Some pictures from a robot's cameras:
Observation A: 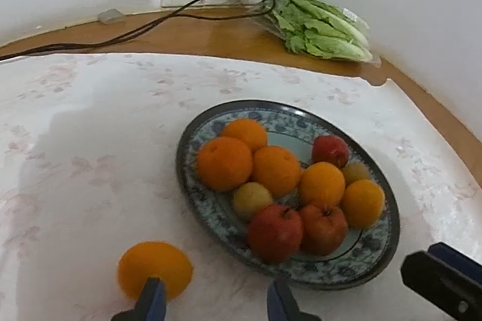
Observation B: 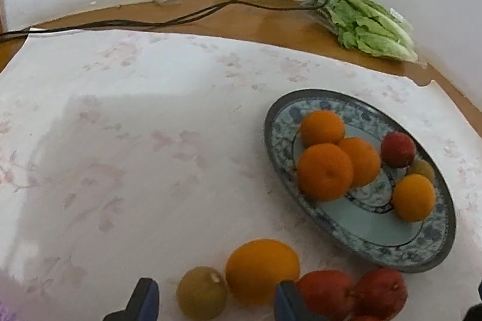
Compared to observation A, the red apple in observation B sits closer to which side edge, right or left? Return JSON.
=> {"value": "right"}
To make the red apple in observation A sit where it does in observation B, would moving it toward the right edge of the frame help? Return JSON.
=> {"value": "yes"}
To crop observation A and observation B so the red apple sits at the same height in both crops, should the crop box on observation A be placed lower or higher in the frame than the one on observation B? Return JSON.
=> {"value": "lower"}
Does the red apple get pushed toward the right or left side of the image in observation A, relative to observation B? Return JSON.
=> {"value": "left"}
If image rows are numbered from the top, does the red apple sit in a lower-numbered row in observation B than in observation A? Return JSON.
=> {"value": "yes"}
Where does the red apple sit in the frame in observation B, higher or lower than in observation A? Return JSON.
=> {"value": "higher"}
